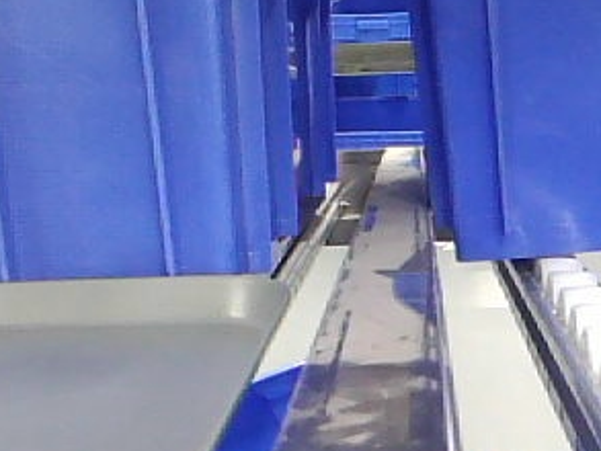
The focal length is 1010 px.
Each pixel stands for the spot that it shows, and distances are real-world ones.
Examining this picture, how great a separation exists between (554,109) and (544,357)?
0.153 meters

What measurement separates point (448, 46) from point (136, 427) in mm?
297

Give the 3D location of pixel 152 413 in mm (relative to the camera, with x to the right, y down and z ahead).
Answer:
(-45, 57, 310)

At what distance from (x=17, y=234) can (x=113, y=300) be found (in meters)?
0.053

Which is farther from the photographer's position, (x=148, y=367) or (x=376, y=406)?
(x=148, y=367)

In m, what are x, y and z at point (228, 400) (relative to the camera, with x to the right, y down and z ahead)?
(-0.022, 0.055, 0.315)

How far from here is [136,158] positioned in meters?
0.416

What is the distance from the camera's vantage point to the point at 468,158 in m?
0.532

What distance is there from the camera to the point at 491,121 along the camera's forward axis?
526 mm

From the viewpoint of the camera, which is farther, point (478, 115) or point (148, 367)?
point (478, 115)

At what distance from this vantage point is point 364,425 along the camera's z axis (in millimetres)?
269

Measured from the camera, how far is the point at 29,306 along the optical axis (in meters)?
0.415

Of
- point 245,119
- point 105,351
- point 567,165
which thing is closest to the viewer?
point 105,351

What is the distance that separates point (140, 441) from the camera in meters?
0.289

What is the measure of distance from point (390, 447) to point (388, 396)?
38mm

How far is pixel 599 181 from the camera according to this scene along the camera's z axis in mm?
522

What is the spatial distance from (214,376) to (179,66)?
0.443 ft

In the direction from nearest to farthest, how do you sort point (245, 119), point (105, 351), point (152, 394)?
point (152, 394) < point (105, 351) < point (245, 119)

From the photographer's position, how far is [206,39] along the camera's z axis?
40.6 cm

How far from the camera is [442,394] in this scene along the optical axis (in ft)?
0.955

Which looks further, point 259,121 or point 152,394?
point 259,121

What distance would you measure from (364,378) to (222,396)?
46mm

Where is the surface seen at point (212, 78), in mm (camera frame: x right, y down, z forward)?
(-35, -58, 411)
